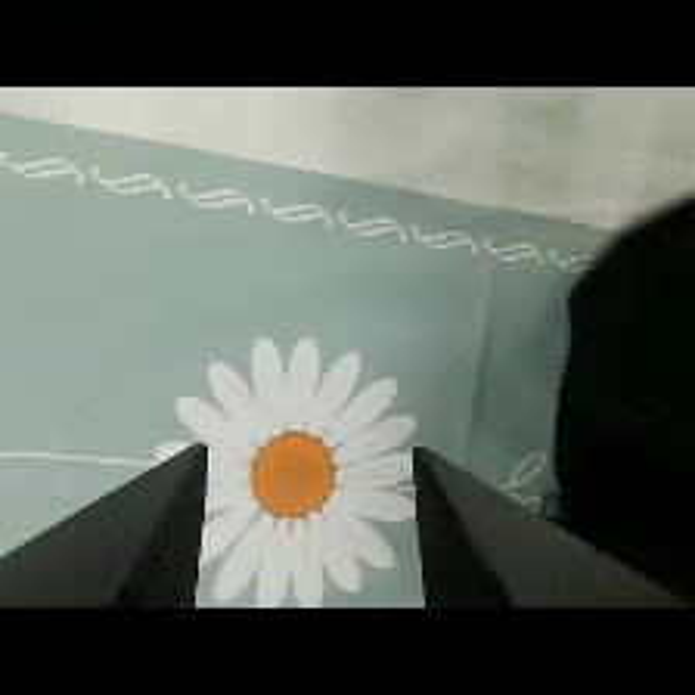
Roughly how far is the point at (237, 519) from the point at (389, 131) in the actual scene? Roughly is fine. Tell me briefly.

Close to 19 cm.

Please tell me the depth of the point at (625, 231) as seen from the camera. Roughly is fine. Answer in a sentence.

I'd estimate 37 cm.

Estimate how far from the lens the point at (274, 125) is. Roughly is fine. Tell me briefly.

32 cm.

From the camera, how far is the point at (48, 442)? Roughly is fine. Tell me briefly.

Roughly 31 cm from the viewpoint.

distance from camera to the point at (218, 234)? Roughly is fine. Tell me briefly.

32 cm or so.

How far from the camera would you say the point at (237, 519) is? Roughly is fine. Answer in a sentence.

The depth is 33 cm.

50 cm — is the point at (389, 131) closer than that to the camera? Write 1 for yes and 0 for no.

1

What distance is the point at (466, 231) from the camera at? Roughly is fine. Answer in a sentence.

I'd say 35 cm.

